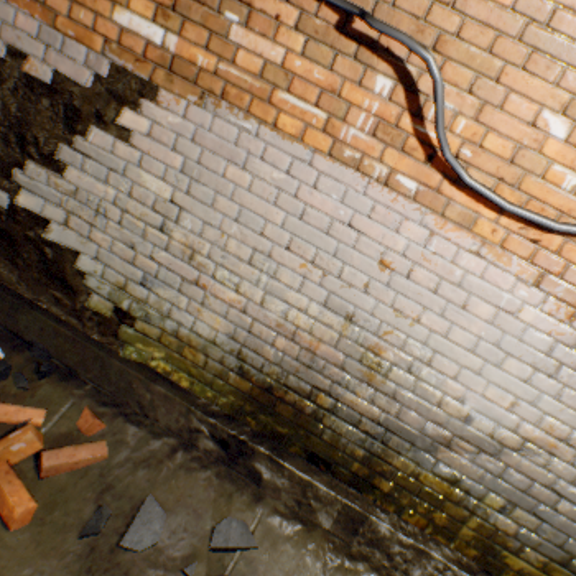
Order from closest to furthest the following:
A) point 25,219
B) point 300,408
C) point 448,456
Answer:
1. point 448,456
2. point 300,408
3. point 25,219

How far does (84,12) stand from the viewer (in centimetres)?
275

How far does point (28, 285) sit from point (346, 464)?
7.28 ft

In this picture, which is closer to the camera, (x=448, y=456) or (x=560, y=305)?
(x=560, y=305)

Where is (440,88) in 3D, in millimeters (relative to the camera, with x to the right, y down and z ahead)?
(622, -820, 2007)

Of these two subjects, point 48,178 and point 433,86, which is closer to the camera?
point 433,86

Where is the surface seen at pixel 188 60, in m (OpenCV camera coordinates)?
(-0.49, -1.16, 2.63)

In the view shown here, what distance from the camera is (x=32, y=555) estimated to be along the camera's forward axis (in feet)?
9.34

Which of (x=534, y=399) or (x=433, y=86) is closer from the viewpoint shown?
(x=433, y=86)

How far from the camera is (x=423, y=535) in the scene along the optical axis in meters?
3.05

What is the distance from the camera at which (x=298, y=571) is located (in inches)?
118

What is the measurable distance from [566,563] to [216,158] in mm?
2847

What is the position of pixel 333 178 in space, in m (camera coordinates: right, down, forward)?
(0.23, -0.55, 2.57)

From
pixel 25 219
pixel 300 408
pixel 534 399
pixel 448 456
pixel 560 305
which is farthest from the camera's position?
pixel 25 219

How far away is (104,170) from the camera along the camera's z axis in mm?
3050

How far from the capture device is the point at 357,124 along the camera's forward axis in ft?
7.93

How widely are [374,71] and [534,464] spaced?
7.02 feet

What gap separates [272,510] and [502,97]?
8.21 feet

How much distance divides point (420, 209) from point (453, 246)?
0.24 metres

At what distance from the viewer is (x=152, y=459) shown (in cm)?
321

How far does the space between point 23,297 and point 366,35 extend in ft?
8.49

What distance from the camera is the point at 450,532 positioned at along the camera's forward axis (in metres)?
3.02

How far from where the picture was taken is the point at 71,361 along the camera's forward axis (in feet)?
11.3
